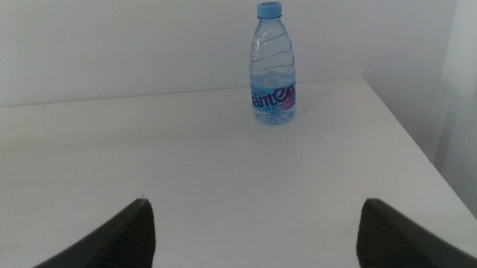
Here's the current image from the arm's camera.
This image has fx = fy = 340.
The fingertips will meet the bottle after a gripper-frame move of 37 millimetres right, 9 millimetres up and 352 millimetres forward.
